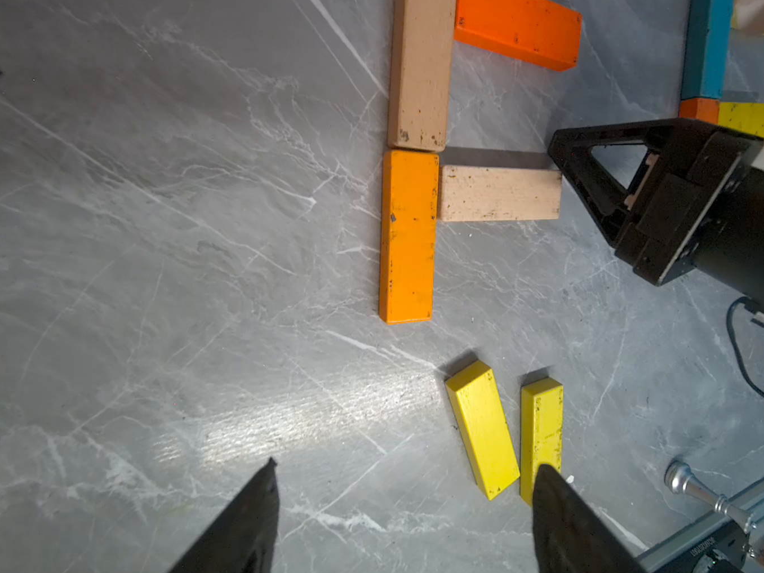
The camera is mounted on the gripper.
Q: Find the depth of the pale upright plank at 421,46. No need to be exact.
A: approximately 191 millimetres
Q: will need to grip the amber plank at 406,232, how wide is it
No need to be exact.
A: approximately 31 millimetres
